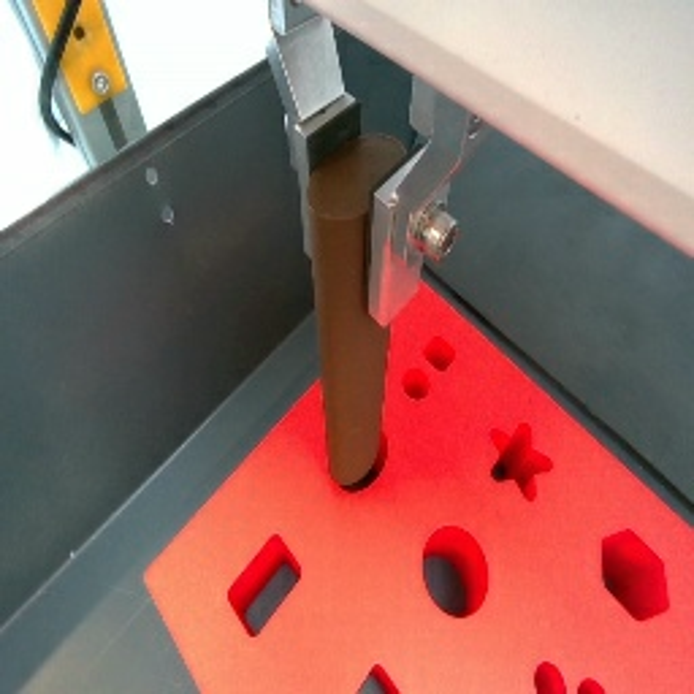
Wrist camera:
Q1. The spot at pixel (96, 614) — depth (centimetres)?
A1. About 26.0 cm

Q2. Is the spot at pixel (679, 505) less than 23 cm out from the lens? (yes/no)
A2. No

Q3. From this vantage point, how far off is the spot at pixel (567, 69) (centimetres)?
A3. About 6.3 cm

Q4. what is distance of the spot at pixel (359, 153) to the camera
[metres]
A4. About 0.130 m

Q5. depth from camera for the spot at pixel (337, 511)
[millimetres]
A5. About 239 mm

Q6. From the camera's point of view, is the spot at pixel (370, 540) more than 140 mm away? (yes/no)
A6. Yes

